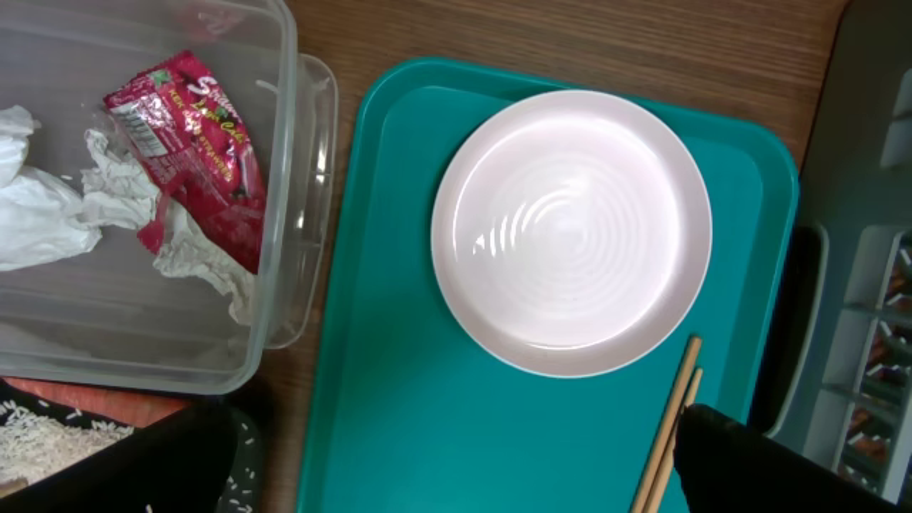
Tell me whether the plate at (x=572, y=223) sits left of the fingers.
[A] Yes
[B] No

B

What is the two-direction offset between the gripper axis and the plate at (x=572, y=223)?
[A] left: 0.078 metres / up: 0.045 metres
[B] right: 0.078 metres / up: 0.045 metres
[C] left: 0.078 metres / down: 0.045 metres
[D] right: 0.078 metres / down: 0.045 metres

D

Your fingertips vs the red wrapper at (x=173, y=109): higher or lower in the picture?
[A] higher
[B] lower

B

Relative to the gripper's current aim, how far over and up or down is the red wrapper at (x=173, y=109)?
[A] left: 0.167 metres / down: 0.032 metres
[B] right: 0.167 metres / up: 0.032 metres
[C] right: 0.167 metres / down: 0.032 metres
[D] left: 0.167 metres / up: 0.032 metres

D

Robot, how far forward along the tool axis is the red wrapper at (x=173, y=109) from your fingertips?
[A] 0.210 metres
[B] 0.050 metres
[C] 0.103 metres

A

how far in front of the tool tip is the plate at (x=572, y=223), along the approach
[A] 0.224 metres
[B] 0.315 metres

A

